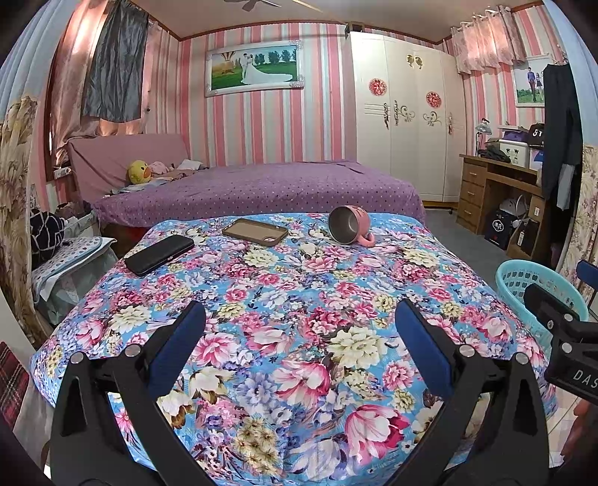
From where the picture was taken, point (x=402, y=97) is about 82.4 inches away.
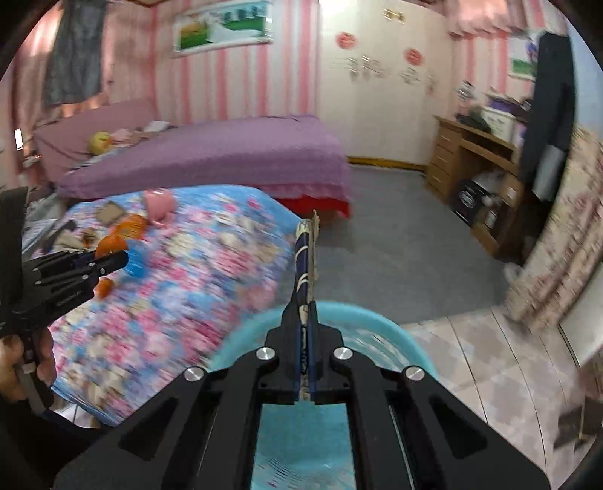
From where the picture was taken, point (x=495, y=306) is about 33.4 inches away.
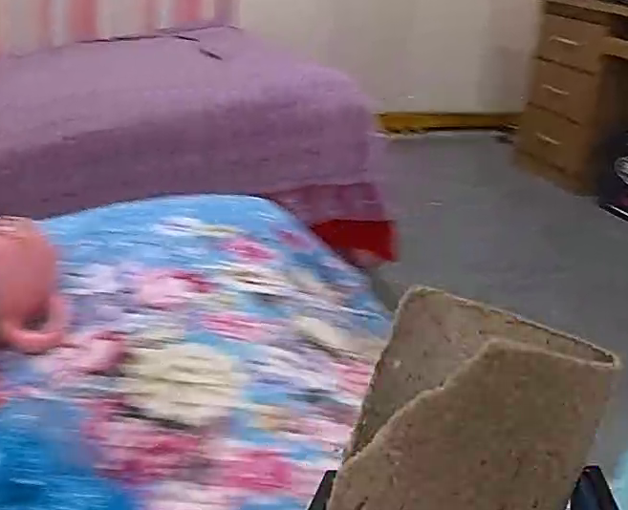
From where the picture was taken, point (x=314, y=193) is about 44.1 inches away.
